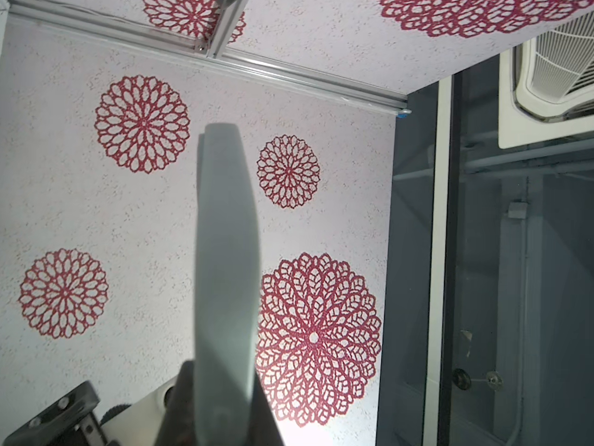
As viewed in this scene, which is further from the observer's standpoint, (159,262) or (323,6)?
(159,262)

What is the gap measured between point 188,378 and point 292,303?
28.64 inches

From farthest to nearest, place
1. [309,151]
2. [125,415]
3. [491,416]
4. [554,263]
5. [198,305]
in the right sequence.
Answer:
1. [491,416]
2. [554,263]
3. [309,151]
4. [125,415]
5. [198,305]

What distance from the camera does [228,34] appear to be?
58.7cm

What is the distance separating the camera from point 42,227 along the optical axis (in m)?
0.536

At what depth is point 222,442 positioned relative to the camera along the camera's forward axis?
2.56 inches

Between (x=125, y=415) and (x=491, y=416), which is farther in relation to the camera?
(x=491, y=416)

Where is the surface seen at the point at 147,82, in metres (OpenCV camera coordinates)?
(-0.334, -0.298, 0.630)

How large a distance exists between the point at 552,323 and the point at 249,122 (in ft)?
7.399

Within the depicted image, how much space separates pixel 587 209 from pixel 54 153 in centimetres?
278.1

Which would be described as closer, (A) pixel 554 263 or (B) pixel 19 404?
(B) pixel 19 404

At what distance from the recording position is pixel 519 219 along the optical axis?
2295mm

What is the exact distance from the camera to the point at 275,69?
742 mm

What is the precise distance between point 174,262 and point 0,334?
0.361 metres

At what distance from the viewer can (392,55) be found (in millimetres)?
717

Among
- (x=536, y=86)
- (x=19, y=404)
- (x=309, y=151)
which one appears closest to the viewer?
(x=19, y=404)

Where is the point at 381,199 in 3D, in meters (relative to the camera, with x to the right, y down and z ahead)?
(0.212, -0.062, 0.918)

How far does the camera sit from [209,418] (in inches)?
2.47

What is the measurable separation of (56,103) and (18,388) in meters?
0.548

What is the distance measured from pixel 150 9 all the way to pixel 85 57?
174 mm

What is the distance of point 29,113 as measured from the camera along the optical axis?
0.518 m

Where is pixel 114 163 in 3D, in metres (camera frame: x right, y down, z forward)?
(-0.394, -0.121, 0.600)

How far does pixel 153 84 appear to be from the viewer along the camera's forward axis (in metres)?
0.635
